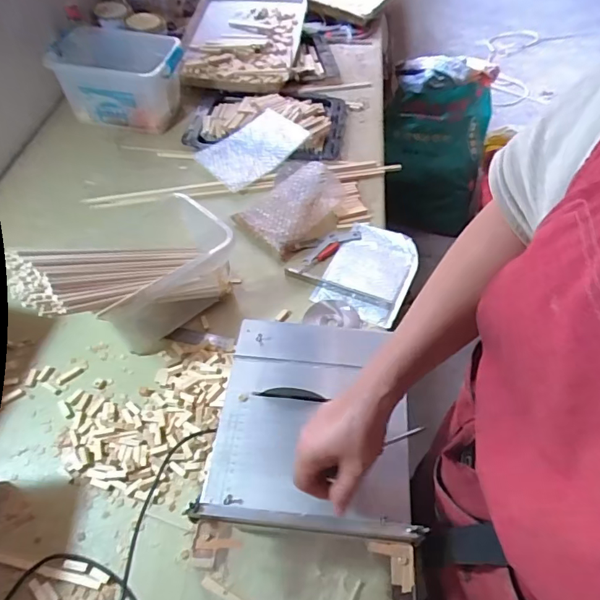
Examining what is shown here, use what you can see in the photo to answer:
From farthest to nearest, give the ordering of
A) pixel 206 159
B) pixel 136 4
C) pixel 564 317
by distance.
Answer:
pixel 136 4
pixel 206 159
pixel 564 317

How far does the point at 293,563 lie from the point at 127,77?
0.96m

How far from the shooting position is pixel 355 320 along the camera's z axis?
2.551 ft

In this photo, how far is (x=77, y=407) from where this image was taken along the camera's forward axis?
67.4 centimetres

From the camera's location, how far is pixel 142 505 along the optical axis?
1.950 feet

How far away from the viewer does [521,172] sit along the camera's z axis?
37.1 centimetres

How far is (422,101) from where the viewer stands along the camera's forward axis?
5.690 ft

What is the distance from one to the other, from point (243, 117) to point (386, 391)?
883 millimetres

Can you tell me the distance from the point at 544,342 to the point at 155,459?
1.717 feet

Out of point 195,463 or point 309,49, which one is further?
point 309,49

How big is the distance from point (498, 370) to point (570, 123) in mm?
182

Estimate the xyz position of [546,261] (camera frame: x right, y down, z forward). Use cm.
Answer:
(14.1, -2.2, 26.5)

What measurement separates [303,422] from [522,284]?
13.95 inches

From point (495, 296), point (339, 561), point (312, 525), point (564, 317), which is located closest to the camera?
point (564, 317)

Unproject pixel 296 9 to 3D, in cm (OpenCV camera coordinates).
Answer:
(-1.0, -86.4, 137.2)

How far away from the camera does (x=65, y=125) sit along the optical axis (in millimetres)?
1080

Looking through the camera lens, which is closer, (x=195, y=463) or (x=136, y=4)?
(x=195, y=463)

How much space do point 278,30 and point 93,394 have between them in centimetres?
111.1

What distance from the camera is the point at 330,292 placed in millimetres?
816

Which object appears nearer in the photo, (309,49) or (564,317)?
(564,317)

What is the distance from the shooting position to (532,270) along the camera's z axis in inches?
10.76

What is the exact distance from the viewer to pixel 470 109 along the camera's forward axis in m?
1.81

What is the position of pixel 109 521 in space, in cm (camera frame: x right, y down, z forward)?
(-24.2, 28.0, 58.4)
